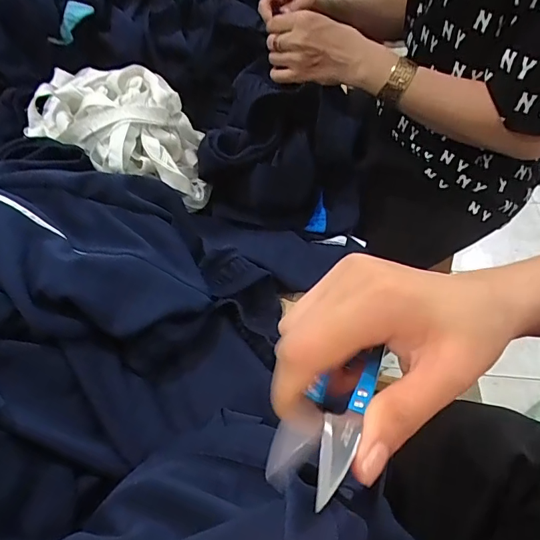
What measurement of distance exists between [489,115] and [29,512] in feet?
1.793

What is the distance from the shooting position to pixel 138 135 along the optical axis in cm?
53.0

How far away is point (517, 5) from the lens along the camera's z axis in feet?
1.491

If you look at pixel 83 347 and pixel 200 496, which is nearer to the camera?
pixel 200 496

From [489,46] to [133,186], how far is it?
1.313 feet

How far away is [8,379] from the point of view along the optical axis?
327 millimetres

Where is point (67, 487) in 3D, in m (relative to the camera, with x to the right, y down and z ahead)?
(-0.149, 0.159, 0.329)

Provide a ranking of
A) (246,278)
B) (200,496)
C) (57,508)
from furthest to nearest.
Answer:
(246,278) > (57,508) > (200,496)

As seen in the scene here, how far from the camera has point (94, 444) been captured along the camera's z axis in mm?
347

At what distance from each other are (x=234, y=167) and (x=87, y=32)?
0.289 m

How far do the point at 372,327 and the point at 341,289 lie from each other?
0.024 m

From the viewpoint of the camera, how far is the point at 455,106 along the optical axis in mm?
496

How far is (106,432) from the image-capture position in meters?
0.357

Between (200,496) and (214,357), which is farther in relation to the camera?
(214,357)

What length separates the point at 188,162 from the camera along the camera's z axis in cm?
57.7

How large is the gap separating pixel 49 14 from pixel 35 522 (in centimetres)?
55.3

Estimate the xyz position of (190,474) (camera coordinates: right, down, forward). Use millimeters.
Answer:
(-56, 144, 317)

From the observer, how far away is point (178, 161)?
0.569 m

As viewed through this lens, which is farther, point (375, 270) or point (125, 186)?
point (125, 186)

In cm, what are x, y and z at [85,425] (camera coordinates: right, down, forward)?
(-14.4, 12.1, 35.0)

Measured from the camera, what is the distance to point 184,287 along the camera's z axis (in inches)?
15.96

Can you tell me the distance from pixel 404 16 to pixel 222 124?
0.318 metres

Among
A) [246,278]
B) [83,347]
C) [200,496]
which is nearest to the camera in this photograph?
[200,496]
